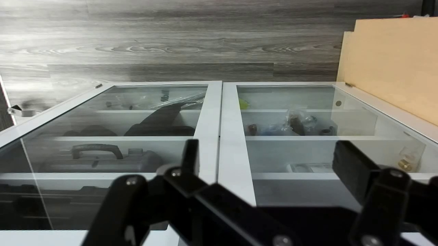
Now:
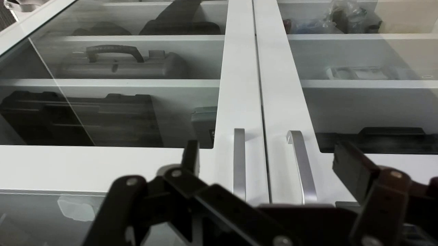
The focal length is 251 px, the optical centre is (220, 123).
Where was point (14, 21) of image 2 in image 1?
[12, 124]
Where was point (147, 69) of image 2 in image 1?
[125, 165]
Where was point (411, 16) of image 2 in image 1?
[354, 123]
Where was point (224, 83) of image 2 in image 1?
hidden
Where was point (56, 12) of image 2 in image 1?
[53, 117]
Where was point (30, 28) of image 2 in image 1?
[25, 130]
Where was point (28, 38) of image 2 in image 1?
[20, 139]
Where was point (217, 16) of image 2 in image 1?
[193, 121]
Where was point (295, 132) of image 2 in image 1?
hidden
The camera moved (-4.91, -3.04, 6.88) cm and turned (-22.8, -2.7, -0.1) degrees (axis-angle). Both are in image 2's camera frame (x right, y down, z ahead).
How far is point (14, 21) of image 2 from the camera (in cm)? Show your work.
Match in image 1: (12, 124)
Lens distortion: small
Corrected for the turn = (12, 124) rotated by (22.8, 2.7, 0.1) degrees = (16, 20)
Disparity in x = 16 - 14 = 2 px, too small to triangulate
Depth: about 138.9 cm
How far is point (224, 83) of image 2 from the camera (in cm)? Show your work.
Match in image 1: hidden, so can't triangulate
Depth: about 41.4 cm
